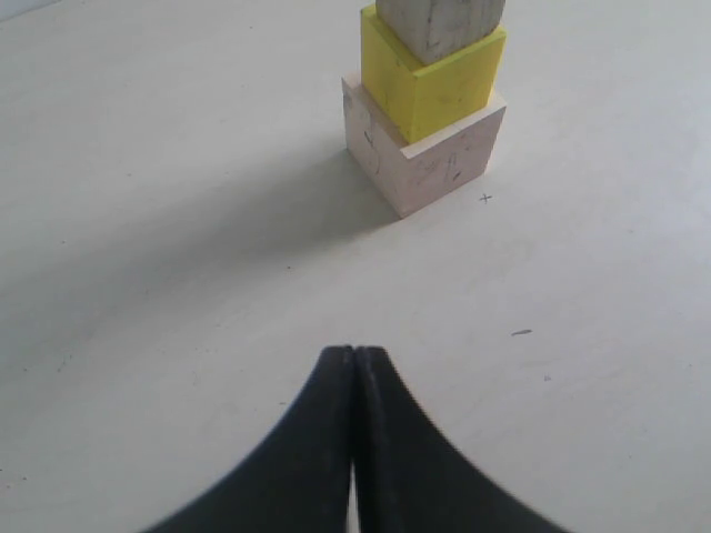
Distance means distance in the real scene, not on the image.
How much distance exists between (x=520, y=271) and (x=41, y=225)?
35.6 cm

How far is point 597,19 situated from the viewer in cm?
49.6

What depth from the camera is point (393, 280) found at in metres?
0.387

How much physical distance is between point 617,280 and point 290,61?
32.0cm

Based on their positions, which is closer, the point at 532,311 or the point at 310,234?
the point at 532,311

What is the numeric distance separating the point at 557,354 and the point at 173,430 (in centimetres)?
25.0

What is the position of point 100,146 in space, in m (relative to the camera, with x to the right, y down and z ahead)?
(-0.206, -0.078, 0.450)

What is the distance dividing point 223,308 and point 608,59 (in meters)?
0.381

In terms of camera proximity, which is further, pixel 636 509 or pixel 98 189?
pixel 98 189

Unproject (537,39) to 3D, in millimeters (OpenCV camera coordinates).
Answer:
(163, -179, 488)

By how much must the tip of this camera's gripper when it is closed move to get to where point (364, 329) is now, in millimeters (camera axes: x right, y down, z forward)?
(6, 28, 251)

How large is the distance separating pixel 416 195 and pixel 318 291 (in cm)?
9.7

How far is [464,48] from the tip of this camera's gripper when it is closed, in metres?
0.232

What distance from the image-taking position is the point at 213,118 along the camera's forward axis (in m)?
0.460

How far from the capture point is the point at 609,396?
34.5cm

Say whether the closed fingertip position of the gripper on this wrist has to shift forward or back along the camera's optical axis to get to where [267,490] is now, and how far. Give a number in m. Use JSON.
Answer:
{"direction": "back", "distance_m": 0.054}

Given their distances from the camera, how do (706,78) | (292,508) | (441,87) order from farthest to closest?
(706,78) → (441,87) → (292,508)

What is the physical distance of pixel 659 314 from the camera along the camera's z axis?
1.210ft

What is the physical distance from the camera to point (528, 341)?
1.192ft

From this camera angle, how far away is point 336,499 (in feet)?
0.221

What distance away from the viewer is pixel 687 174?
418mm

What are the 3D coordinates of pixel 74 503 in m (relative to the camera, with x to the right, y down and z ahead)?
(-0.165, 0.156, 0.328)

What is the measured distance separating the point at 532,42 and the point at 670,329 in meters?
0.268

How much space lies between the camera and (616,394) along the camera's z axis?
0.346 m

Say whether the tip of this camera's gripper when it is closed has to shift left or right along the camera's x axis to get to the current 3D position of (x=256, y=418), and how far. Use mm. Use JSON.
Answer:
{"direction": "left", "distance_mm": 63}

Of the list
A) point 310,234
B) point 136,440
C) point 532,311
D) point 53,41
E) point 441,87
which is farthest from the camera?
point 53,41

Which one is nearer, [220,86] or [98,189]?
[98,189]
